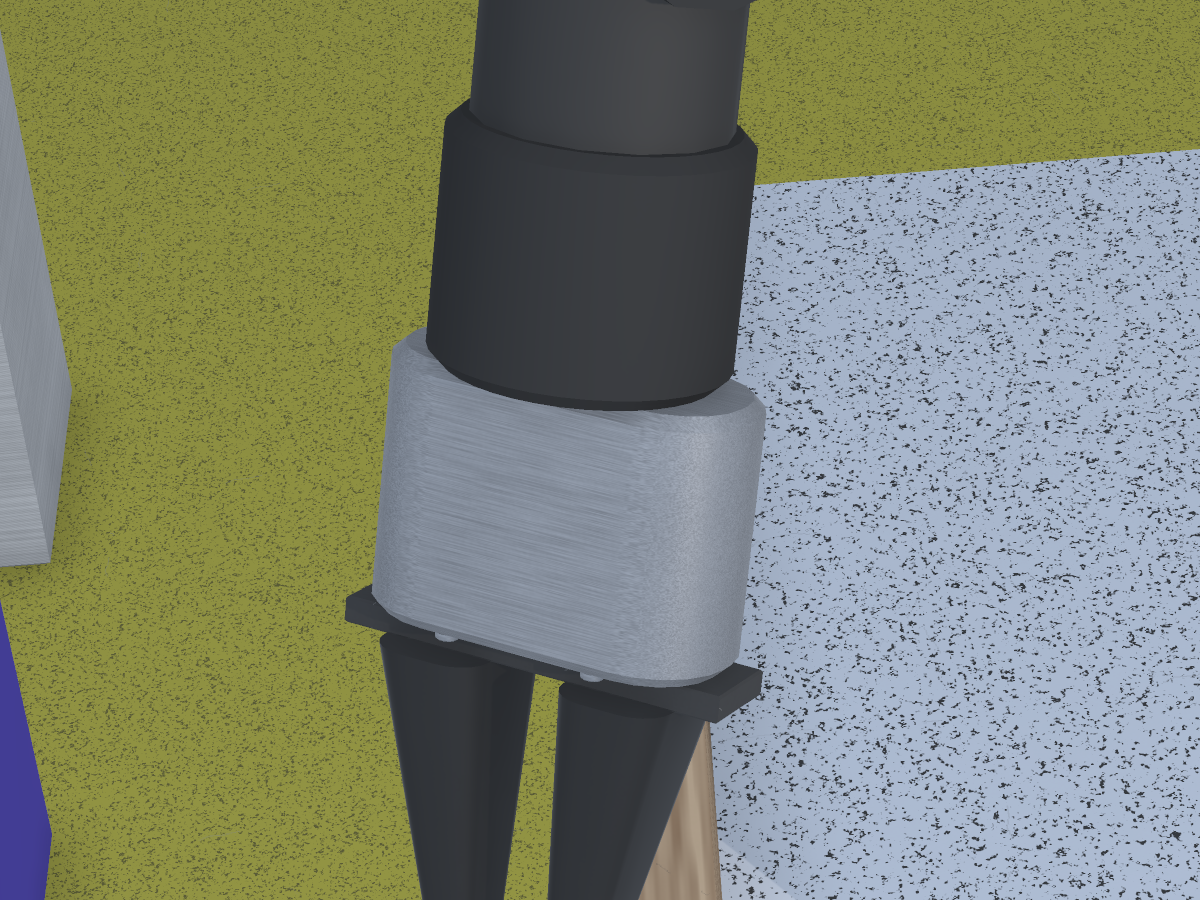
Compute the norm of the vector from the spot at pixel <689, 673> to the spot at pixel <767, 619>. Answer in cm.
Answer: 38.6 cm
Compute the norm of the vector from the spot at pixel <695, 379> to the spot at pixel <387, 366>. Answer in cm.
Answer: 183.2 cm
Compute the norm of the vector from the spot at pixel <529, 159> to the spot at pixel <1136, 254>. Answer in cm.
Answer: 57.9 cm
